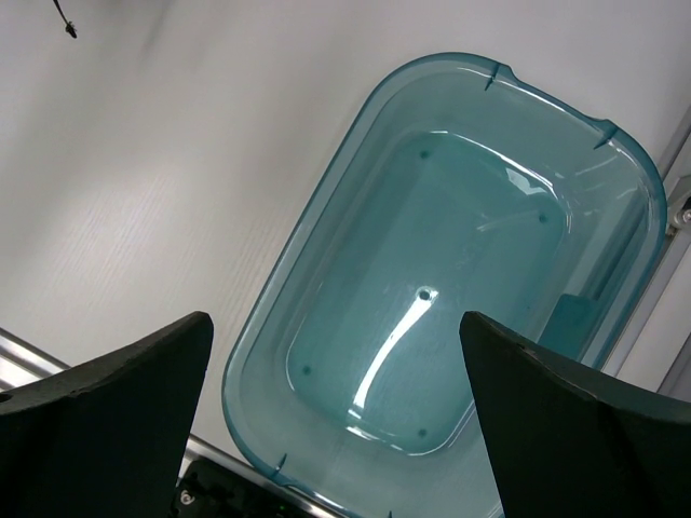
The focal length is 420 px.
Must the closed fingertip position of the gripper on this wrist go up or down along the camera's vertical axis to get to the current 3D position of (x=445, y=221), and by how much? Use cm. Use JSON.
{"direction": "up", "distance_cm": 5.9}

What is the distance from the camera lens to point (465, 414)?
0.403 meters

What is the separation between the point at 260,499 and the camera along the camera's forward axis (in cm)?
40.5

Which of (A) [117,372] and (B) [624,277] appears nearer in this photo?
(A) [117,372]

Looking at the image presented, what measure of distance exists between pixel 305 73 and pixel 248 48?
0.060 meters

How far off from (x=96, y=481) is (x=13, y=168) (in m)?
0.451

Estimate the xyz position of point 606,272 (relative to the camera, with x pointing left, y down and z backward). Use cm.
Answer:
(-22.4, 0.8, -36.0)

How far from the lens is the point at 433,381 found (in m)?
0.403

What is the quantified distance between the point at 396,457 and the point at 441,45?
1.292ft

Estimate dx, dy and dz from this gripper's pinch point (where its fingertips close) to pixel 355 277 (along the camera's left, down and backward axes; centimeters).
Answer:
(-1.4, -0.6, -25.4)

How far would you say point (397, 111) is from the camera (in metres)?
0.344

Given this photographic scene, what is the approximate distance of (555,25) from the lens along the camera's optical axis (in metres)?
0.391

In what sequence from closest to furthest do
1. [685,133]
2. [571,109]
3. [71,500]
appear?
[71,500], [571,109], [685,133]

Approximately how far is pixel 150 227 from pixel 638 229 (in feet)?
1.415

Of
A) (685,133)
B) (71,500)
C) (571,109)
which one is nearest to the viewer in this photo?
(71,500)

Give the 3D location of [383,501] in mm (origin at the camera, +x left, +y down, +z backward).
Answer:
(-35, 215, -378)

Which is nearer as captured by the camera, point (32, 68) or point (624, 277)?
point (624, 277)

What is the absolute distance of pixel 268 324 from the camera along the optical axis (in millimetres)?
343

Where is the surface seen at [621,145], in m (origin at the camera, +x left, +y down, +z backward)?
(-0.209, -0.089, -0.317)

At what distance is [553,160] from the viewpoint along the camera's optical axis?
0.365 meters

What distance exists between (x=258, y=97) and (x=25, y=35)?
23.6 cm

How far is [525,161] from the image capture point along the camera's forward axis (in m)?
0.384

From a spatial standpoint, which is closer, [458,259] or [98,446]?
[98,446]

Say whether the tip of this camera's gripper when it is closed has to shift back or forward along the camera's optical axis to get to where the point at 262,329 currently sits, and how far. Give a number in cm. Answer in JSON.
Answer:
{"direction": "forward", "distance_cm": 18.6}

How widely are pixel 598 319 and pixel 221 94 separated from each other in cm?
38.6

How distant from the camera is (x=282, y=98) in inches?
15.79

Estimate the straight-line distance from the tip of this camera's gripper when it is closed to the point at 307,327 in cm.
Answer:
26.2
